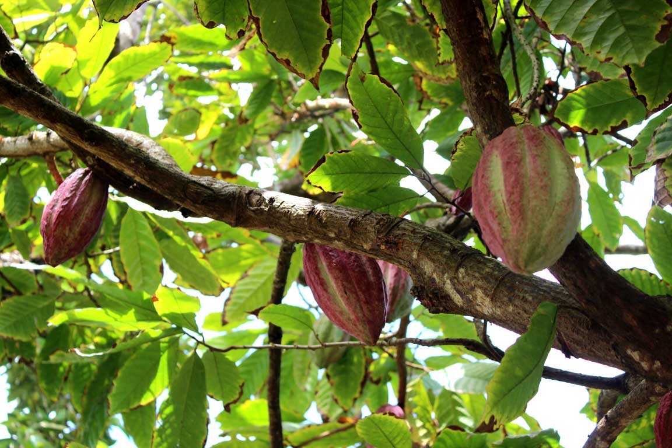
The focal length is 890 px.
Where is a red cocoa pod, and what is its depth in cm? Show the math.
Location: (527, 198)
Opposite edges: (520, 127), (532, 272)
Span in pixels = sqrt((532 - 520)^2 + (272 - 127)^2) = 145 px
Real span: about 15.9 cm
Depth = focal length * real span / span in pixels = 890 * 15.9 / 145 = 97.6 cm
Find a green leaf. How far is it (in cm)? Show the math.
Location: (522, 367)
Opposite edges: (495, 421), (553, 304)
Span in pixels = sqrt((553 - 495)^2 + (421 - 304)^2) = 131 px
Real span: about 14.2 cm
Depth = focal length * real span / span in pixels = 890 * 14.2 / 131 = 96.5 cm
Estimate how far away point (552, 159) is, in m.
0.981
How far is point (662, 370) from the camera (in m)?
0.943
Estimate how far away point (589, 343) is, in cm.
98.3
